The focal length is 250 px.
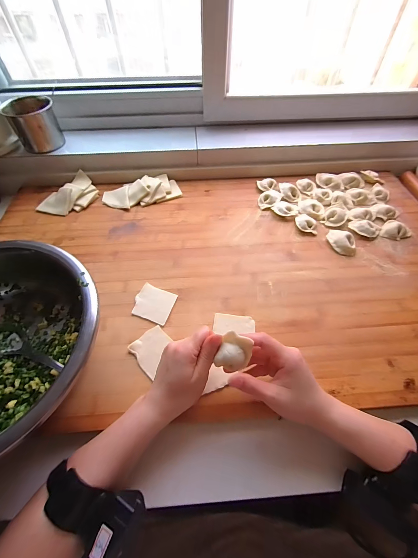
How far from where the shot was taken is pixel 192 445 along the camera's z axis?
300mm

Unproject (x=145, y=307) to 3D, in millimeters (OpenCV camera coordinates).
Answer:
(-99, 44, 395)

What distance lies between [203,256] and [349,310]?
0.248 m

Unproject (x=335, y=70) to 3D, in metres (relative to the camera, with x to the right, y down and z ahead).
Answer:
(0.343, -0.565, 0.690)

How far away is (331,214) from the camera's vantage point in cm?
49.8

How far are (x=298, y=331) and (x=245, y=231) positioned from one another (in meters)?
0.209

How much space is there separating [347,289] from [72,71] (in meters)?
0.915

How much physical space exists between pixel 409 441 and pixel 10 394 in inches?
17.34

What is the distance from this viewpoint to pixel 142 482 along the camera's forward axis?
10.60 inches

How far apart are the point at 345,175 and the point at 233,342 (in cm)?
49.8

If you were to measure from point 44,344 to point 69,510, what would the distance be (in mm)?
200

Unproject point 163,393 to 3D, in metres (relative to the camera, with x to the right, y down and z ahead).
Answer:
(-0.049, 0.122, 0.271)

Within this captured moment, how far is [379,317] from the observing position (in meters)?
0.384

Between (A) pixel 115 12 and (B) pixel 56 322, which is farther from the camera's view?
(A) pixel 115 12

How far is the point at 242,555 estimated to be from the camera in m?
0.476

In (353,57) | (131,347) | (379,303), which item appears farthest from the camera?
(353,57)

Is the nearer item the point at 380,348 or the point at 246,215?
the point at 380,348

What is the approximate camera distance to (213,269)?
435mm

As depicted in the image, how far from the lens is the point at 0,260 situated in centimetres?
36.2

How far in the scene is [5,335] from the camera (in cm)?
36.2

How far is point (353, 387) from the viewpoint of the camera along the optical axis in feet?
1.096

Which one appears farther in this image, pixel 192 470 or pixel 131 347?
pixel 131 347

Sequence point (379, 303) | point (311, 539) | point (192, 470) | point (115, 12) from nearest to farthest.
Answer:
1. point (192, 470)
2. point (379, 303)
3. point (311, 539)
4. point (115, 12)
